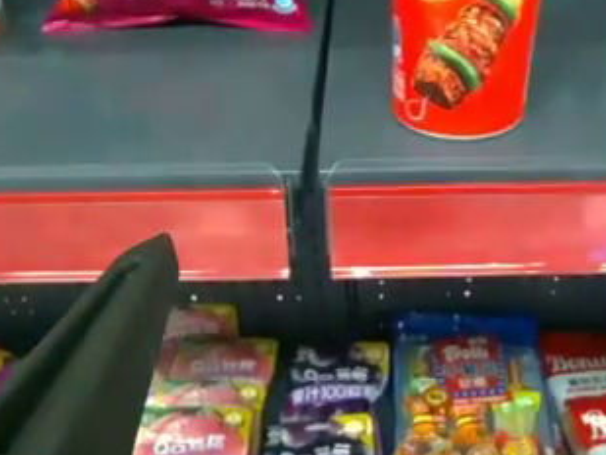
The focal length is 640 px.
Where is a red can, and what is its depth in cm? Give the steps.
Location: (465, 24)
Edges: (397, 32), (534, 32)
Size in pixels = 534 - 397 = 137 px
Real size ≈ 5.8 cm
Distance = focal length · real size / size in pixels = 640 · 5.8 / 137 = 27.1 cm
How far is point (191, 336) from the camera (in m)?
0.744
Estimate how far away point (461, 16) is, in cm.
25.8
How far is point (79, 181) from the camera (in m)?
0.265
